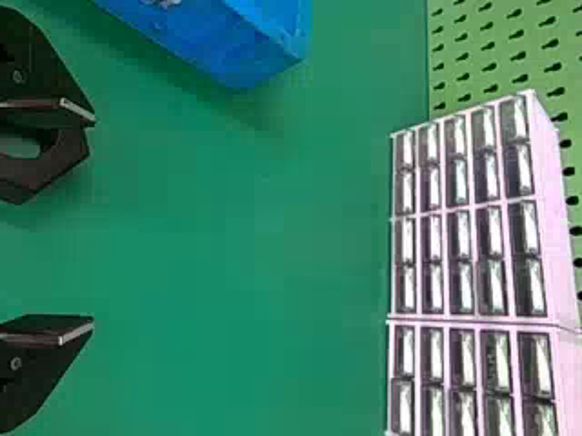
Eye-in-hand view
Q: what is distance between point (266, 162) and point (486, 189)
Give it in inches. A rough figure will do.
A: About 13 in.
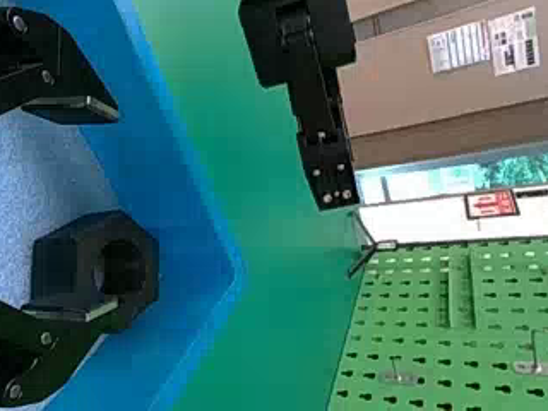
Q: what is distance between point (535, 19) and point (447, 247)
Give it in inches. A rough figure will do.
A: About 67 in.
